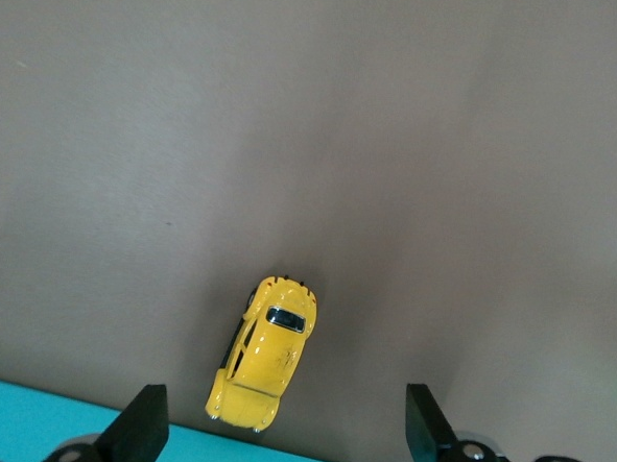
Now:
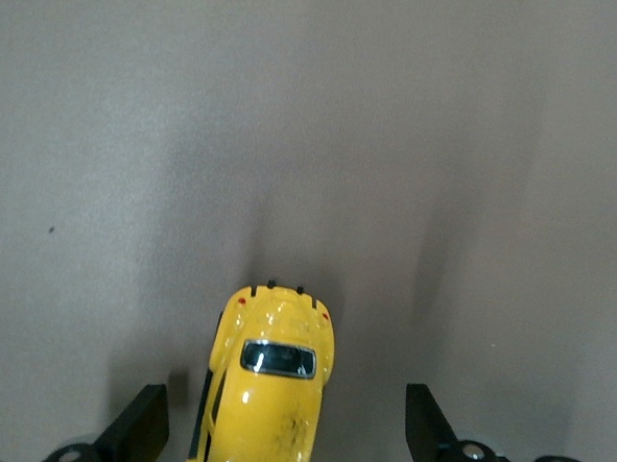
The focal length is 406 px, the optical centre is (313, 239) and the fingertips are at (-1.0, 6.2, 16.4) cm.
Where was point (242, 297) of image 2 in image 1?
[270, 282]
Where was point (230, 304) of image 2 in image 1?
[262, 284]
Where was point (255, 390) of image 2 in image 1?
[270, 333]
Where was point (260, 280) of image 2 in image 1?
[280, 272]
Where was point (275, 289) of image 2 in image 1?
[288, 280]
